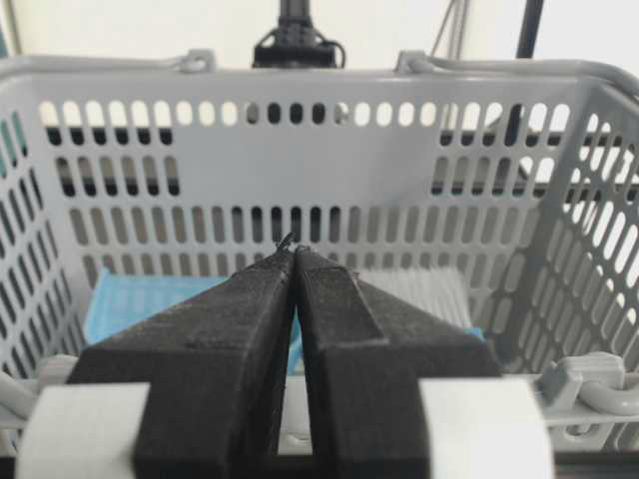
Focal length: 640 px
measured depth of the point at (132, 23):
44 inches
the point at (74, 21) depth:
44 inches
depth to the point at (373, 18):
43 inches
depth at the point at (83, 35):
44 inches
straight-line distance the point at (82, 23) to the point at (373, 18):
20 inches
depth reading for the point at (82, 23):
44 inches
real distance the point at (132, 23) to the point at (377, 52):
17 inches
